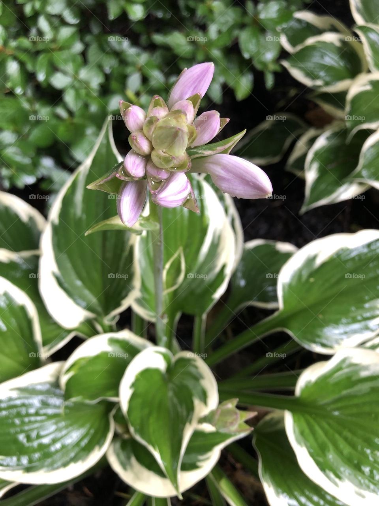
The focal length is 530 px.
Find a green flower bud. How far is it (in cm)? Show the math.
Position in the image: (171, 134)
Opposite edges: (167, 153), (176, 111)
Size in pixels = √((176 - 167)² + (153 - 111)²) = 43 px
Real size ≈ 1.7 cm
Distance = focal length · real size / size in pixels = 530 · 1.7 / 43 = 21.0 cm
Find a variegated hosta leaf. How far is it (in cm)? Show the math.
Position in the image: (88, 257)
Opposite edges: (76, 325), (105, 125)
Size in pixels = √((105 - 76)² + (325 - 125)²) = 202 px
Real size ≈ 14.7 cm
Distance = focal length · real size / size in pixels = 530 · 14.7 / 202 = 38.6 cm
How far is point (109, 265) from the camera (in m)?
0.391
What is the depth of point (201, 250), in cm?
40.2
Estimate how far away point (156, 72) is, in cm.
44.9
